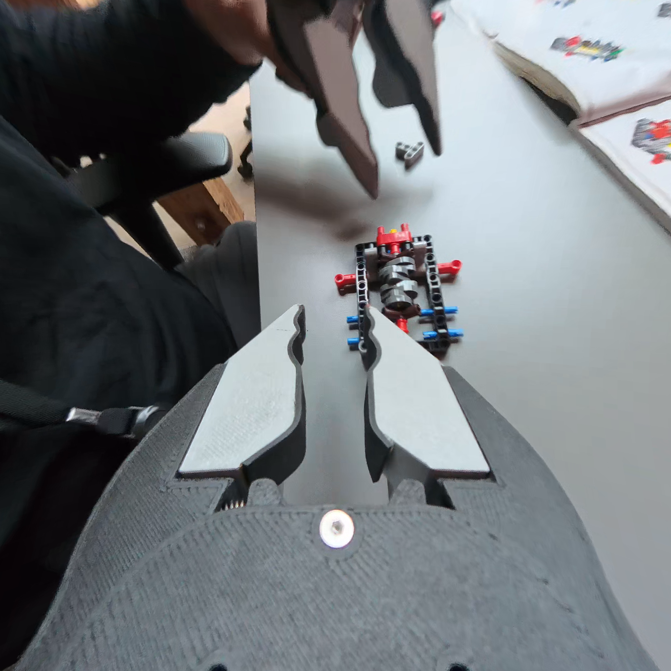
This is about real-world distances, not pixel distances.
the spot at (420, 191) / the spot at (387, 155) distance - 5.6 cm.
the spot at (428, 101) distance from lens - 19.3 cm.
true distance the spot at (408, 449) to the spot at (428, 101) - 23.1 cm.
the spot at (538, 163) depth from viewpoint - 22.1 cm.
the spot at (408, 449) z distance from camera - 6.8 cm.
